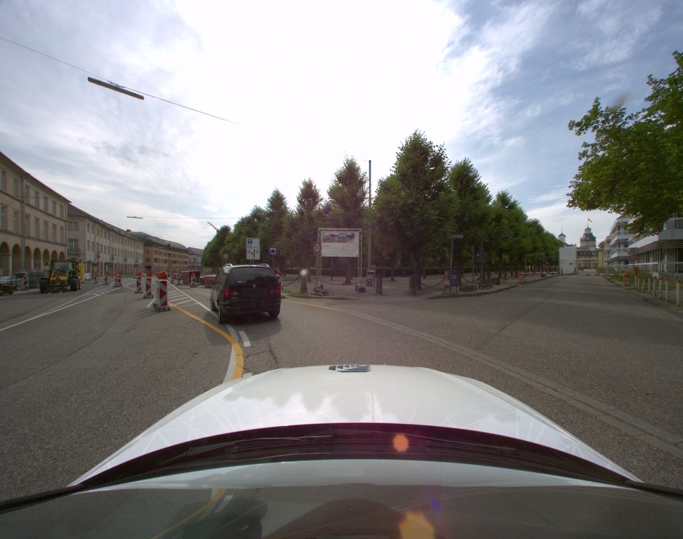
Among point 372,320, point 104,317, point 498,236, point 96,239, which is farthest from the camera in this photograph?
point 96,239

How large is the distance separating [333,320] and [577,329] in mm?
6085

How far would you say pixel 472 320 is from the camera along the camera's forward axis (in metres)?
7.17

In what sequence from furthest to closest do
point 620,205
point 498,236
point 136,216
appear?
point 136,216, point 498,236, point 620,205

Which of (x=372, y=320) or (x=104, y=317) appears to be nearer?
(x=372, y=320)

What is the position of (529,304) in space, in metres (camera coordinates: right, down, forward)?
(7.33, 1.45, 10.20)

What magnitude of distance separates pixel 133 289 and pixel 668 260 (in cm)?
4671

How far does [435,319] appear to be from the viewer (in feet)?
24.4

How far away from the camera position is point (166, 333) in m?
6.45

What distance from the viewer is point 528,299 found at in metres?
11.8

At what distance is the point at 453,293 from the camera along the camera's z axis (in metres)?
14.0

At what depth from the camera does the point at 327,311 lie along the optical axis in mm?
9111

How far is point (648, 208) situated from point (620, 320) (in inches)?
591

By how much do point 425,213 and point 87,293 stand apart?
81.7 ft

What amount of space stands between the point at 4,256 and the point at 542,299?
5042 cm

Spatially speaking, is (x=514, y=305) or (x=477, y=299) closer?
(x=514, y=305)

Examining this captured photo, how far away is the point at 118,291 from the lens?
21.0m

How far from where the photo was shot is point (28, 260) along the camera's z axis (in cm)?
3369

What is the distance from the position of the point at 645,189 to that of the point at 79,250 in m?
82.9

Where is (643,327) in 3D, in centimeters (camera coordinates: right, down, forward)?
(733, 145, 630)

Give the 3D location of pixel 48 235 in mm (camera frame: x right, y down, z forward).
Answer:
(-44936, -4815, 38599)

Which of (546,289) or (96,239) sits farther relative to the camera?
(96,239)

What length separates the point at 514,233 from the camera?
29636mm
